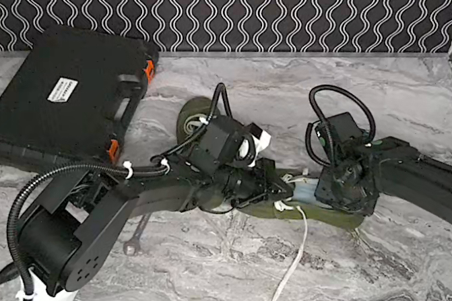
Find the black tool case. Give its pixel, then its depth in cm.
(63, 76), 108.9 cm
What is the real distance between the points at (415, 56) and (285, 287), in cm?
69.1
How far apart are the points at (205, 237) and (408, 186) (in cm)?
42.8
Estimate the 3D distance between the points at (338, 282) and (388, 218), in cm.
16.9
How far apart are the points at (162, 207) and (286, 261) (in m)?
0.339
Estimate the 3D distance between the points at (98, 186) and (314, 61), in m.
0.787
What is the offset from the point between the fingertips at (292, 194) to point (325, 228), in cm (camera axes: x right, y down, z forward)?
7.1, 7.0, 3.7
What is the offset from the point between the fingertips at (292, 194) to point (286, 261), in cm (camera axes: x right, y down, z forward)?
-1.1, 11.9, -0.9
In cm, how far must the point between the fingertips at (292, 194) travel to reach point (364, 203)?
12.6
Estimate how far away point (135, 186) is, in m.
0.591
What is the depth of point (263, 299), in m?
0.867
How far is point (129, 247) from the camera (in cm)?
91.9
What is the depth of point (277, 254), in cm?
91.9
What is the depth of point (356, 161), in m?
0.709
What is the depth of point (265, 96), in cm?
115.3
